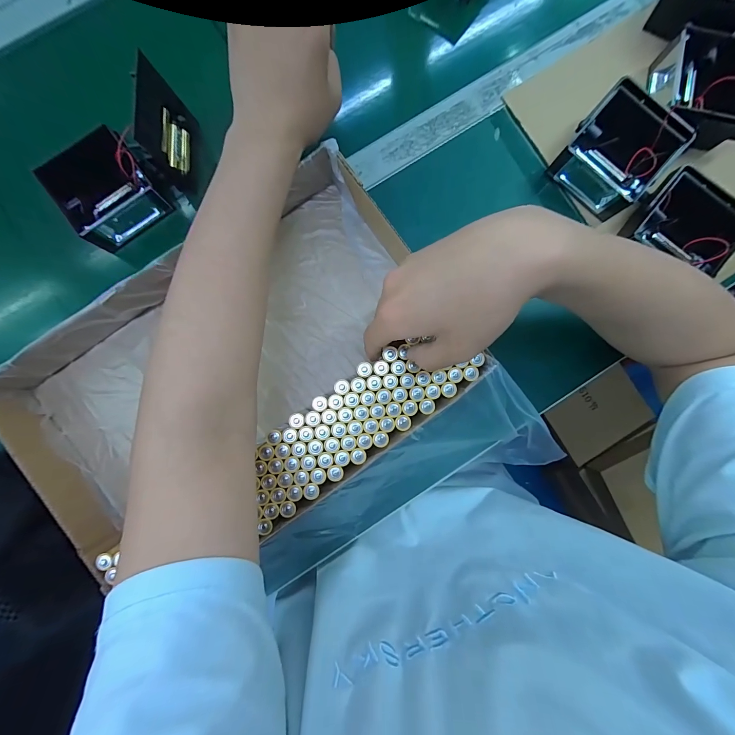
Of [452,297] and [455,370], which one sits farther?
[455,370]

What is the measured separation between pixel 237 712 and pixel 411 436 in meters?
0.189

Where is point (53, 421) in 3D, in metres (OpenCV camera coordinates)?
(-0.312, 0.054, 0.317)

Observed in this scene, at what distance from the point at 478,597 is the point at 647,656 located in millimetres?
105

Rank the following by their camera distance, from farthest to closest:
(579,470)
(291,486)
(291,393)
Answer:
(579,470)
(291,393)
(291,486)

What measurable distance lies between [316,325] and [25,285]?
128.2cm

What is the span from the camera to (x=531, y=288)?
0.180m

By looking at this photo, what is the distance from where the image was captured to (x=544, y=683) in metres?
0.165

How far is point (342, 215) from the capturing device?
337mm

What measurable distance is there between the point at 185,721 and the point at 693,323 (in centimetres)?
36.0

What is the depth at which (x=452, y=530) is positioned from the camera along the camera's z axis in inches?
13.40

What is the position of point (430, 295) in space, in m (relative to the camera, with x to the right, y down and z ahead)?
(0.039, -0.045, 0.198)

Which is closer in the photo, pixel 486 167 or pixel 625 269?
pixel 625 269

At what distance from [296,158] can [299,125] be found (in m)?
0.024

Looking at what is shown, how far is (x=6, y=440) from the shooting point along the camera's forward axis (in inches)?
10.61

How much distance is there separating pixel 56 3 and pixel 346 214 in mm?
419

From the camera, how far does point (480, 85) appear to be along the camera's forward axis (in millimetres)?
355

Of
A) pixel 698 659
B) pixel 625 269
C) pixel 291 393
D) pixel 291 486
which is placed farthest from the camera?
pixel 291 393

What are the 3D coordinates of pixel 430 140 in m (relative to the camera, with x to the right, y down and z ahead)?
(0.069, -0.247, 0.348)

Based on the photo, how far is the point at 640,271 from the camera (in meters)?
0.204

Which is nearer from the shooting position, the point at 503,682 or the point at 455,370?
the point at 503,682

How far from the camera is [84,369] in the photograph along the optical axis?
0.322 meters

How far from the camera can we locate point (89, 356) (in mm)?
321
